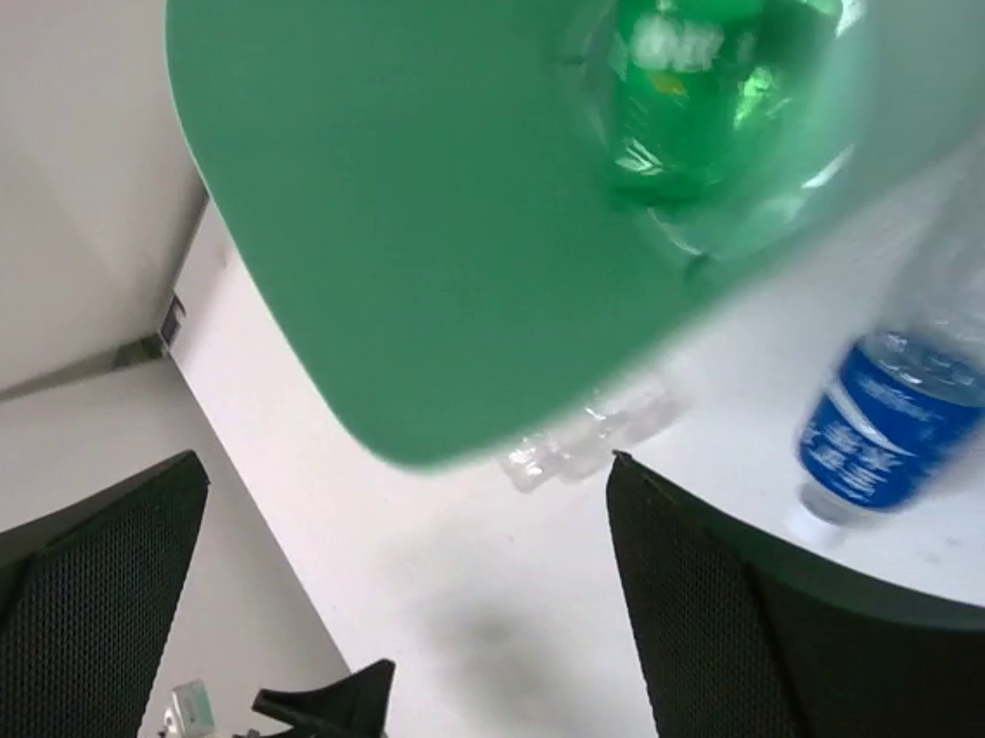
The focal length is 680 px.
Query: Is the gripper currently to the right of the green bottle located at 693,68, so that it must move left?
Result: No.
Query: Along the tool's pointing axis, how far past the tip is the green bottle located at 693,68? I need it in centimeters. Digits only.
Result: 24.7
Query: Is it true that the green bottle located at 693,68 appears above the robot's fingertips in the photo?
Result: Yes.
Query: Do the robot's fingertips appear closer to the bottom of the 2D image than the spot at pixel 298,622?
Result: No.
